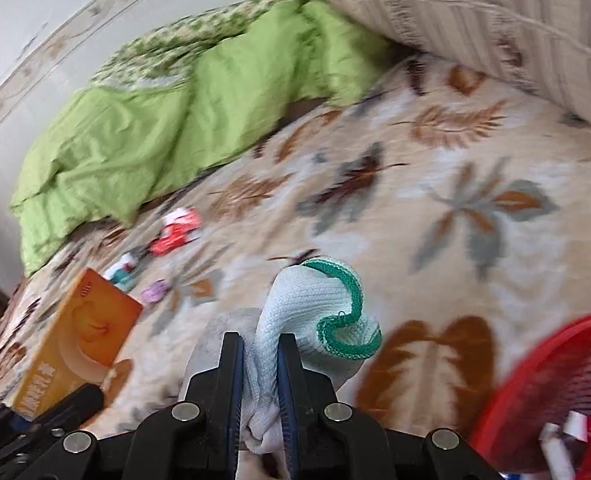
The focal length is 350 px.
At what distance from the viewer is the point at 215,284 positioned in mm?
423

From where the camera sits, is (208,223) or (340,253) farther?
(208,223)

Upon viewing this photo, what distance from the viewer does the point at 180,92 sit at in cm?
71.1

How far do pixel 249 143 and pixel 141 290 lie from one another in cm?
38.9

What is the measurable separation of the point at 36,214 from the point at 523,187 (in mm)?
1018

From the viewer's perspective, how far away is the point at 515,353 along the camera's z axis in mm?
206

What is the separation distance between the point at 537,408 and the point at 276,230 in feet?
1.170

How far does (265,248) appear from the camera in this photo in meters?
0.428

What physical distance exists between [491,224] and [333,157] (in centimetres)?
28.1

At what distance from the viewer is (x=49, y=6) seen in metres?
0.707

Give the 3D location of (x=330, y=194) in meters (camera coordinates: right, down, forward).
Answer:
(0.045, -0.058, 0.448)

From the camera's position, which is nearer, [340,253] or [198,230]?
[340,253]

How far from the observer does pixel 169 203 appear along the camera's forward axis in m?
0.703

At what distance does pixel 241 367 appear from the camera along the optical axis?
0.103 metres

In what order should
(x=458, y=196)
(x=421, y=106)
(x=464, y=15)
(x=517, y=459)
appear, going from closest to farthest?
(x=517, y=459) → (x=458, y=196) → (x=464, y=15) → (x=421, y=106)

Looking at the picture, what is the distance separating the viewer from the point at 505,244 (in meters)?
0.264

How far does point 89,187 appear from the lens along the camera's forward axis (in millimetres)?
683

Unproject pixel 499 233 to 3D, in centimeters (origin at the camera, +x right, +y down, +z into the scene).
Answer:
(18.1, -0.7, 27.4)

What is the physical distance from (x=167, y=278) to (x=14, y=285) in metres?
1.133

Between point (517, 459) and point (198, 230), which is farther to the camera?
point (198, 230)

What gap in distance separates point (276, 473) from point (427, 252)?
22.2 cm

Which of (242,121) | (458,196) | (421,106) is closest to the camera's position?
(458,196)

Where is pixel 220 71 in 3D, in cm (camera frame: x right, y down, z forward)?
(-16.2, -38.6, 72.5)
